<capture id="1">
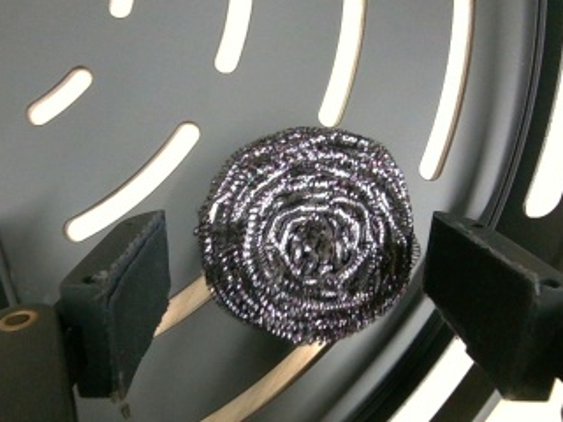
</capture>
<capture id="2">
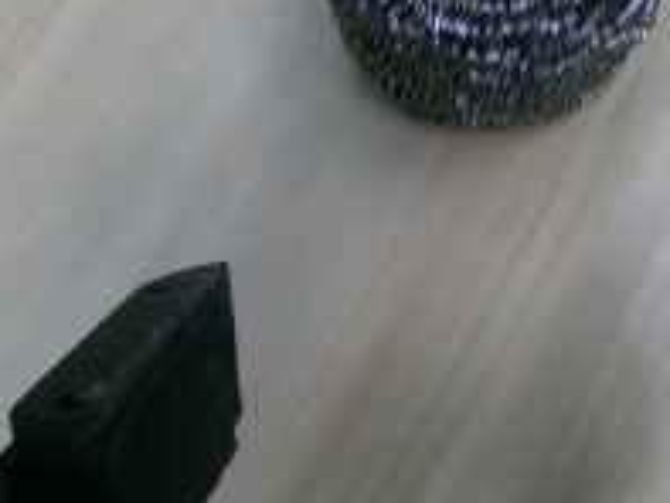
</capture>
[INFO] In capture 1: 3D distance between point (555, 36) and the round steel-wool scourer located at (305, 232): 12.8 centimeters
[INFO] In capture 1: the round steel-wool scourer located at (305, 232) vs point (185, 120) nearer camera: the round steel-wool scourer located at (305, 232)
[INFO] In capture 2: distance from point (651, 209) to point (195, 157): 9.0 centimeters
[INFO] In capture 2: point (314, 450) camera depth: 13.7 centimeters
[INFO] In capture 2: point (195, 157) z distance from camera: 14.9 centimeters
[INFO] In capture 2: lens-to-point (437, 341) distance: 13.8 centimeters
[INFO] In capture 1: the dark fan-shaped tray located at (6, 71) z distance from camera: 12.4 centimeters
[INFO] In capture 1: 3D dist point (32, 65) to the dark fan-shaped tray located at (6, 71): 0.9 centimeters
